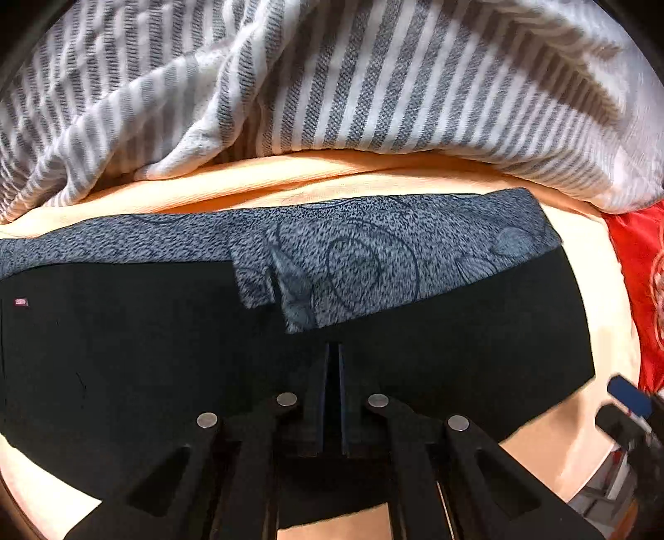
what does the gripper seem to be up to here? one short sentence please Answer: it seems to be folding or handling a piece of clothing.
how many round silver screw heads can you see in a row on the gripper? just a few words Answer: four of them
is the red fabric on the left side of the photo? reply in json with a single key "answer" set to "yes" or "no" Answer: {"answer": "no"}
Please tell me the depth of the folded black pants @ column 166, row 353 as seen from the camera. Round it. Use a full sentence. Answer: Seen from the camera, the folded black pants @ column 166, row 353 lie at a depth of 11 cm.
